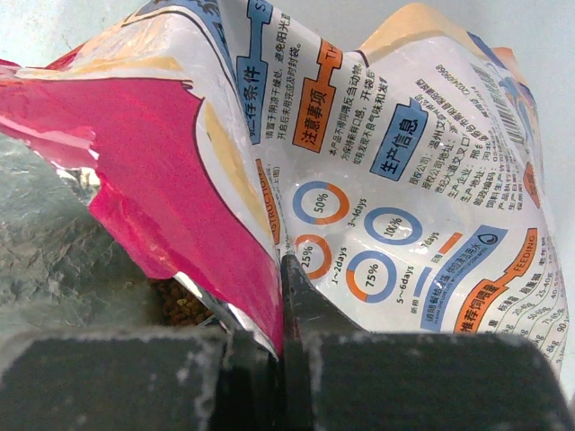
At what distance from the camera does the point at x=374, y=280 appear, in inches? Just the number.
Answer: 7.5
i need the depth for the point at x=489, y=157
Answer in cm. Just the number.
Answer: 16.6
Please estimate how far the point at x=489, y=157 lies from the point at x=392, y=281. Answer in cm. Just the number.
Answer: 7.1
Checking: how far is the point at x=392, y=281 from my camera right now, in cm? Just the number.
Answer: 19.0
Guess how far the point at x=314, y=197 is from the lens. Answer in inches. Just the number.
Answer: 7.2
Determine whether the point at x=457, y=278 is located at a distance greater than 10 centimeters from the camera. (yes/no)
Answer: yes
